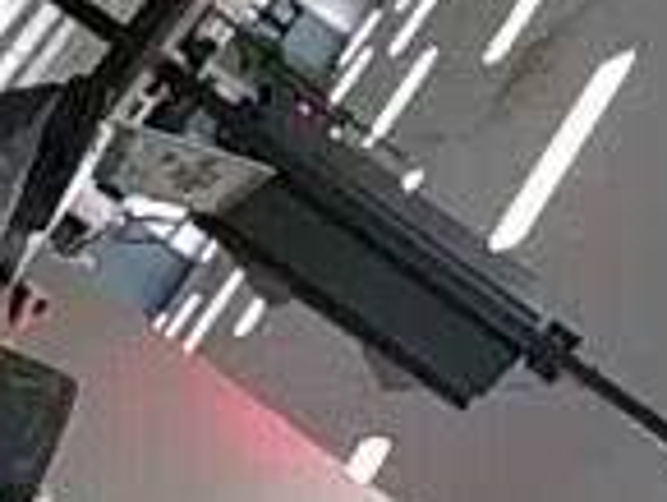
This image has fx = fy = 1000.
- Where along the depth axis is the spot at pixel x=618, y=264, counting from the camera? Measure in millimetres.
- 4187 millimetres
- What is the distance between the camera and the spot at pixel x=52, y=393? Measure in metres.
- 0.199 metres
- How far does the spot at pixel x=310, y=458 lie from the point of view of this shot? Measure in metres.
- 2.700 metres
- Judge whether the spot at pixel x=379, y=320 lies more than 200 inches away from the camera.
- Nope
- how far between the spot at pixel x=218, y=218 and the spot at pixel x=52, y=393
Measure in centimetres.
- 190.7 centimetres
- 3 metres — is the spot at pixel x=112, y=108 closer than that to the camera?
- Yep
